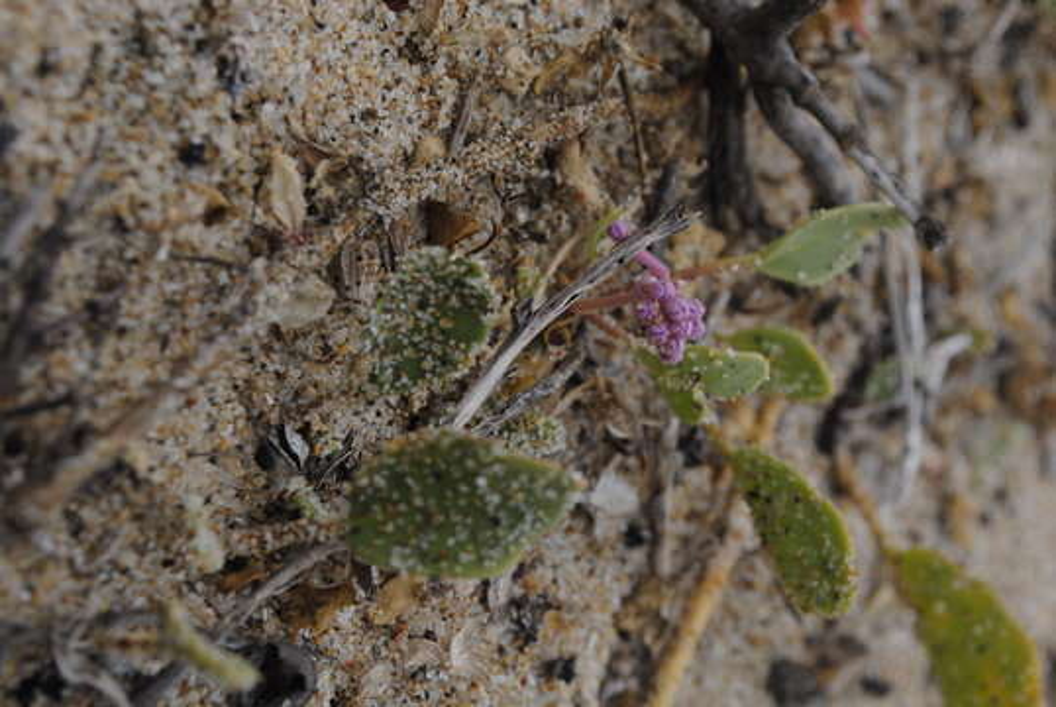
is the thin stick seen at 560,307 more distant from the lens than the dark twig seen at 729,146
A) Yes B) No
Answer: B
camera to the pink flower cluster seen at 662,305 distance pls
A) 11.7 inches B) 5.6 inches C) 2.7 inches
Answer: B
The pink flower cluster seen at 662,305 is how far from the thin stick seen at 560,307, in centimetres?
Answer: 1.0 centimetres.
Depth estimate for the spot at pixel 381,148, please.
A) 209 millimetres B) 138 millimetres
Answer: B
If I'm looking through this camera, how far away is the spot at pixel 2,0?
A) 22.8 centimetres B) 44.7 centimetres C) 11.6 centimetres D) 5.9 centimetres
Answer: C
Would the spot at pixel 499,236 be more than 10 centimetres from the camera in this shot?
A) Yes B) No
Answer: A
